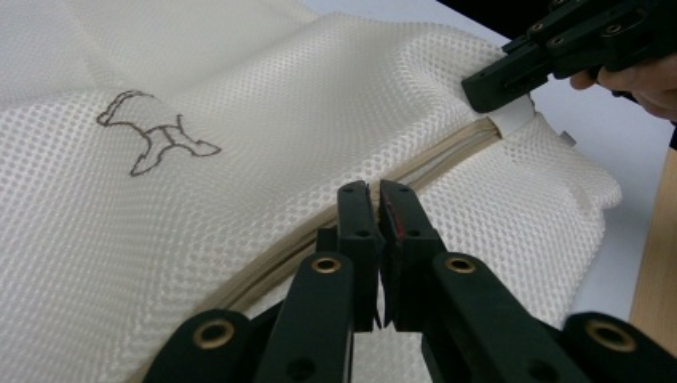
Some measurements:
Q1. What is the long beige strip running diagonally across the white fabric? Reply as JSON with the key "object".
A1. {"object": "zipper"}

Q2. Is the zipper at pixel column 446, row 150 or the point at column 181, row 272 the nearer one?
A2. The point at column 181, row 272.

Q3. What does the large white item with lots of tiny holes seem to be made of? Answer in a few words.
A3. Mesh fabric

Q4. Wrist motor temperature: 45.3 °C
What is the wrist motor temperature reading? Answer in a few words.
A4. 45.3 °C

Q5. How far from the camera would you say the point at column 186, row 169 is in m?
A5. 0.190 m.

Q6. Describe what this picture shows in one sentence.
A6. Two black grippers, one with a person's hand visible near it, are at a white mesh fabric item with a beige zipper and a dark outline design on it.

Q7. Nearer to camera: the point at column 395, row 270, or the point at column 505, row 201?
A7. The point at column 395, row 270.

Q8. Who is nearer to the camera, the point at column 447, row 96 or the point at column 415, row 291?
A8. The point at column 415, row 291.

